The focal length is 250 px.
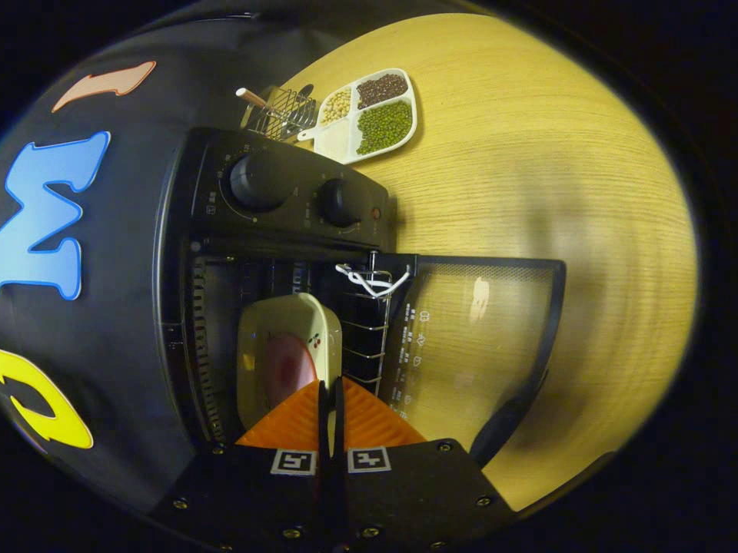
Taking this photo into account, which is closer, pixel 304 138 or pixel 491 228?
pixel 491 228

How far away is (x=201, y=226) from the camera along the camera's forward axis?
0.294ft

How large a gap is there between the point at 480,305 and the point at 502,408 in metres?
0.113

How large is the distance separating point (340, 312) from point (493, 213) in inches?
6.31

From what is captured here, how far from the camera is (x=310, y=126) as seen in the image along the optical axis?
11.43 inches

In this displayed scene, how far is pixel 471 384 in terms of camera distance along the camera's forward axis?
0.192m

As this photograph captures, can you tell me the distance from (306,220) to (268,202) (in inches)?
1.22

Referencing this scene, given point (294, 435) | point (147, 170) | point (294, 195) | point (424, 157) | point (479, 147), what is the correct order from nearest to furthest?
point (294, 435)
point (294, 195)
point (479, 147)
point (424, 157)
point (147, 170)

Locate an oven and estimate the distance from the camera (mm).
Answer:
(263, 230), 117 mm

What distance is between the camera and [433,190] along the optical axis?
21.3 centimetres

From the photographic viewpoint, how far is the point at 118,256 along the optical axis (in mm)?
234

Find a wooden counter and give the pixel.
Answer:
[524,153]

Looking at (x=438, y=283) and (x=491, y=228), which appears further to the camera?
(x=438, y=283)

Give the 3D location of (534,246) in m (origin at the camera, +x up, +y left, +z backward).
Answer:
(0.027, -0.133, -0.162)

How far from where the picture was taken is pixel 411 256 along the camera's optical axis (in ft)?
0.598

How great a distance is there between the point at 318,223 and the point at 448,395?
209 mm

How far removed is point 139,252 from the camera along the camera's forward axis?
0.865ft

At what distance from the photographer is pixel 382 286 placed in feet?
0.599

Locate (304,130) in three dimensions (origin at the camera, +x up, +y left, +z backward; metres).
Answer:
(0.250, 0.085, -0.297)
